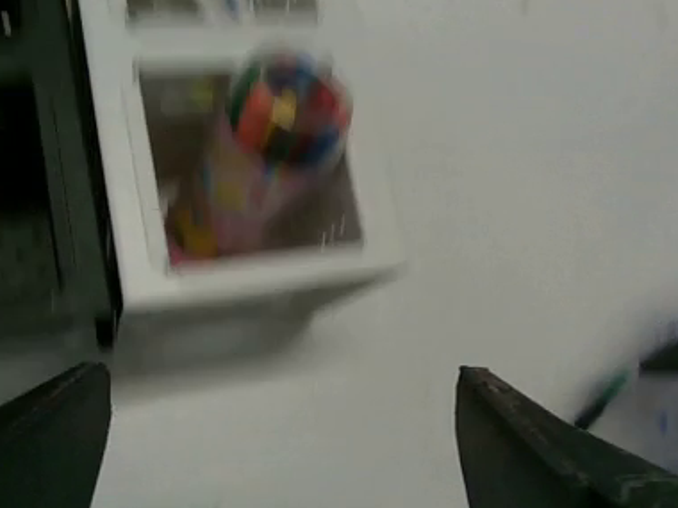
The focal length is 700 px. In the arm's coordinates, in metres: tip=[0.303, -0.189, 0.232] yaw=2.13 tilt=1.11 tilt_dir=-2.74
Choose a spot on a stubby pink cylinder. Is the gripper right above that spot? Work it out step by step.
Stubby pink cylinder: pixel (279, 118)
Where the gripper would land: (162, 417)
Offset right in the picture ≈ 0.018 m
Offset up in the picture ≈ 0.096 m
Picture right, in the arm's axes = (cos(yaw), sin(yaw)) = (cos(2.13), sin(2.13)) = (-0.531, 0.848)
Picture up, in the arm's axes = (-sin(yaw), cos(yaw)) = (-0.848, -0.531)
Move = offset right · picture right + offset up · picture up = 0.018 · (-0.531, 0.848) + 0.096 · (-0.848, -0.531) = (-0.091, -0.036) m
New position = tip + move = (0.303, -0.189) + (-0.091, -0.036) = (0.212, -0.225) m
Distance to move = √((-0.091)² + (-0.036)²) = 0.098 m
Lined up (within 0.02 m)? 0.098 ≥ 0.02, so no
